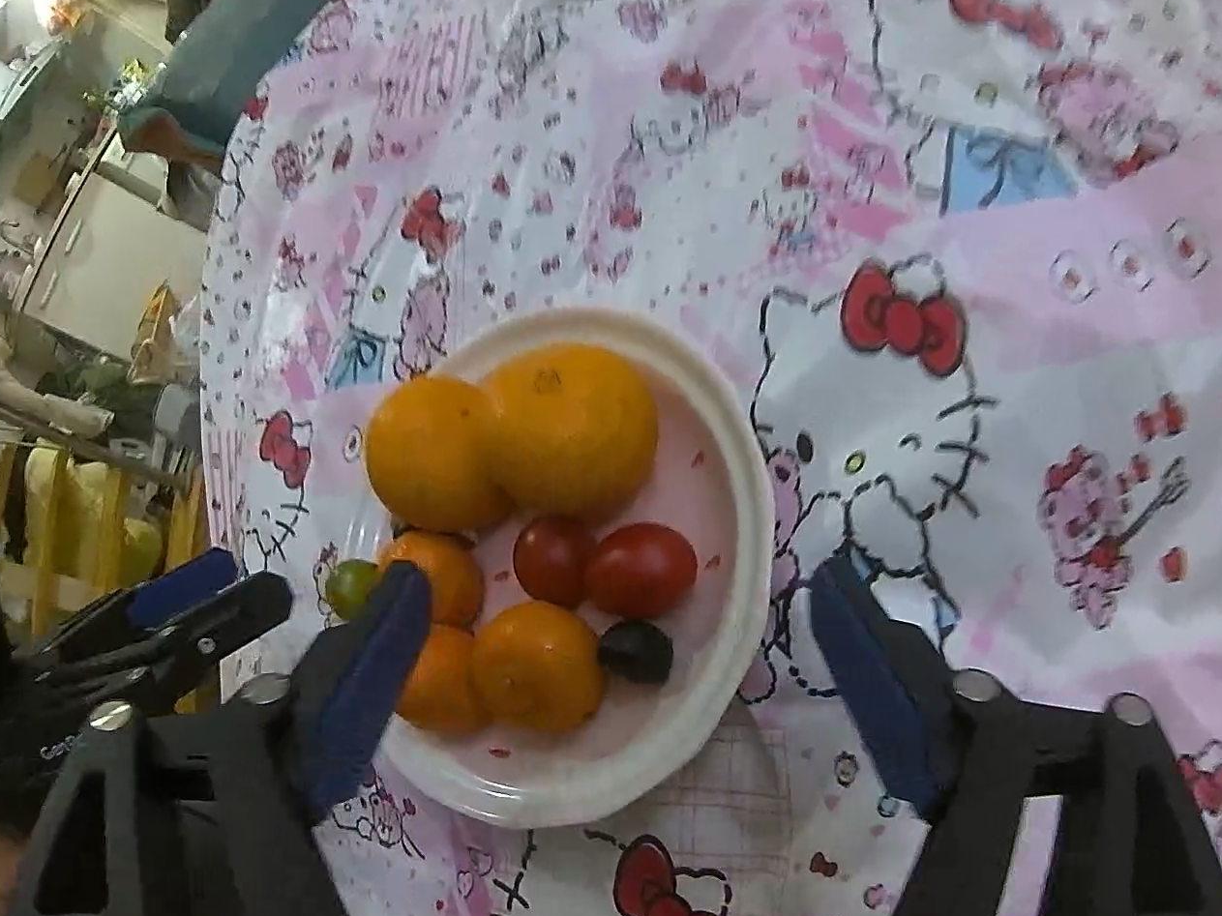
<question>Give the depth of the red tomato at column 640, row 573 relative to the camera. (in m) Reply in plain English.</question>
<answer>Relative to the camera, the red tomato at column 640, row 573 sits at a depth of 0.181 metres.</answer>
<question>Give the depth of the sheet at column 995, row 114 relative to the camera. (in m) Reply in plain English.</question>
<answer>Relative to the camera, the sheet at column 995, row 114 sits at a depth of 0.168 metres.</answer>
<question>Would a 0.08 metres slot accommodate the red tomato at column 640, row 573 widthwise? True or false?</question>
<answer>True</answer>
